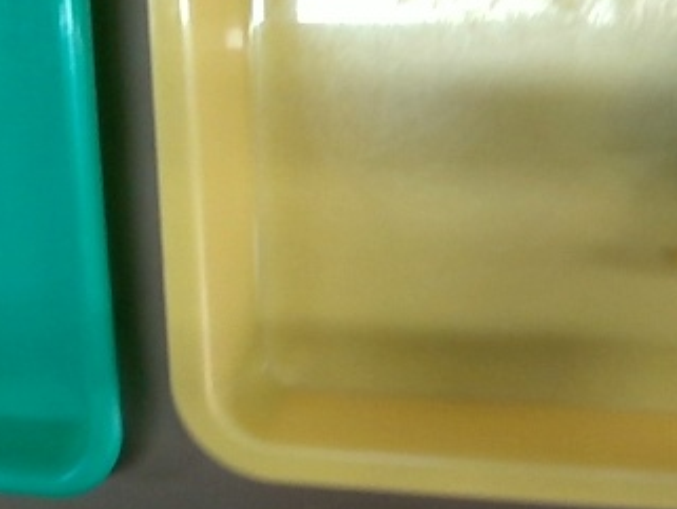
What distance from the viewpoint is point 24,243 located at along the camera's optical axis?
324 millimetres

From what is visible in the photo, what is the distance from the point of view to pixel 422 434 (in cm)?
29.3

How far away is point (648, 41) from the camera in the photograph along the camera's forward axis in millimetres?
257

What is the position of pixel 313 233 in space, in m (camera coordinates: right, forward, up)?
(-0.008, 0.299, 0.008)

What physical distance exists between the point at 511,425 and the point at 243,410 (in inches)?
3.82

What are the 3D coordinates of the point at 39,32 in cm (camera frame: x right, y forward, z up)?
(-10.6, 30.3, 7.9)

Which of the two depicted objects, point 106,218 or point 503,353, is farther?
point 106,218

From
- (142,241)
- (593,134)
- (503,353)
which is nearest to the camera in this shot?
(593,134)

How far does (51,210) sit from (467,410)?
0.172 metres

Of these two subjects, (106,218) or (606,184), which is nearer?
(606,184)

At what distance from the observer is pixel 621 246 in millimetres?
275

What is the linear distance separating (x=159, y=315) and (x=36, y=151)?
75 mm

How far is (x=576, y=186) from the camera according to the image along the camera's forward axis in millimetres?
273

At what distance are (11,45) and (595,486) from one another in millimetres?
260

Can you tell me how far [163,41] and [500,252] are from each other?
0.132 m

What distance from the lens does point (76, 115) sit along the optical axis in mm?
285

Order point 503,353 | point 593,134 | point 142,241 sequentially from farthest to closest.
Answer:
point 142,241
point 503,353
point 593,134

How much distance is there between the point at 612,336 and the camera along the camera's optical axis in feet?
0.928

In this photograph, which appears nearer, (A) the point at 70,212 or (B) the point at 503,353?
(B) the point at 503,353

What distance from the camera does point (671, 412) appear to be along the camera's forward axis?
0.932 ft

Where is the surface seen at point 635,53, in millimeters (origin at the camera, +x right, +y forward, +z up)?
(98, 259, 66)

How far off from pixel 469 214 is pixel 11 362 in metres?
0.191

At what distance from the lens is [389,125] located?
0.283 metres
